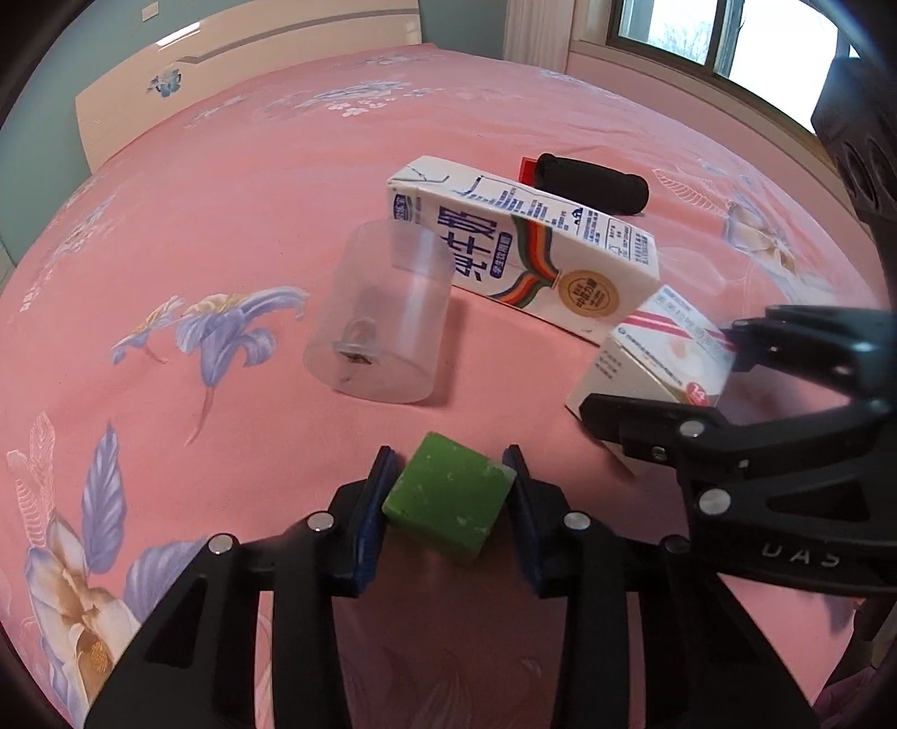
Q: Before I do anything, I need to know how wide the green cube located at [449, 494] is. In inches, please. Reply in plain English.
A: 1.1 inches or so.
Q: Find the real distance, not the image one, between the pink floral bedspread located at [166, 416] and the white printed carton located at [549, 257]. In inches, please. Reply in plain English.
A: About 7.0 inches.
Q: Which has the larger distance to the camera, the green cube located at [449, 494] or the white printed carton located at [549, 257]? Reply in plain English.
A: The more distant is the white printed carton.
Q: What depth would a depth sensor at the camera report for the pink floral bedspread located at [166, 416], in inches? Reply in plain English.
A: Depth: 4.5 inches.
